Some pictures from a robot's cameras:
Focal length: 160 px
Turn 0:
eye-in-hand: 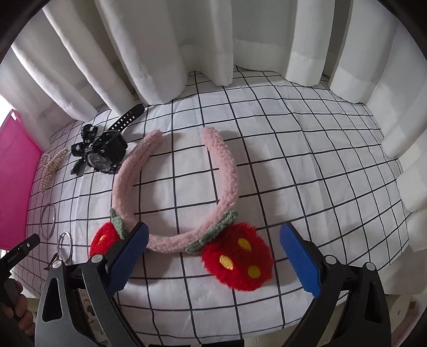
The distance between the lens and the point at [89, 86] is 0.24 m.
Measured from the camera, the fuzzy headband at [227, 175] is 0.16 m away.
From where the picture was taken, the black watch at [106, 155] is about 0.17 m away.
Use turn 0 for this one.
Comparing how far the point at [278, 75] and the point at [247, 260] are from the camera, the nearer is the point at [247, 260].
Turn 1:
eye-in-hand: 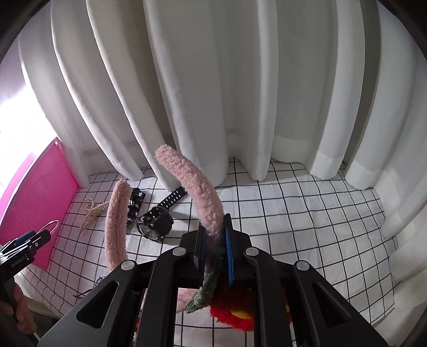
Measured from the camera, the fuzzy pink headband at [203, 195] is 0.11 m away.
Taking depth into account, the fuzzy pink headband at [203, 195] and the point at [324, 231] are 0.27 m apart.
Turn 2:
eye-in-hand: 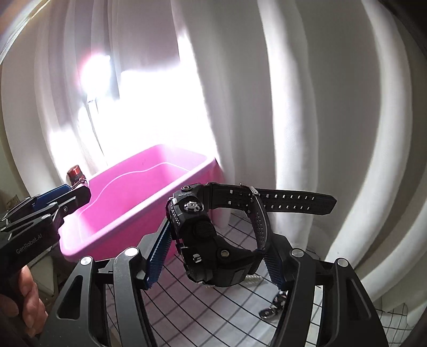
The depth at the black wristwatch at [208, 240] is 0.08 m.
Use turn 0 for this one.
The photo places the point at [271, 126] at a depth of 0.21 m.
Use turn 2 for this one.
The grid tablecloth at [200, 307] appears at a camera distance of 0.25 m.
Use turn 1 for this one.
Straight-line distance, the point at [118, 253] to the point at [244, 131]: 0.30 m.
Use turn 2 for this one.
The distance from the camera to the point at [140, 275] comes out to 0.06 m.
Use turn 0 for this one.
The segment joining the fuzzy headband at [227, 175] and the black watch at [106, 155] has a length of 0.15 m.
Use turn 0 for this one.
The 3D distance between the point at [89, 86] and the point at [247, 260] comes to 0.43 m.
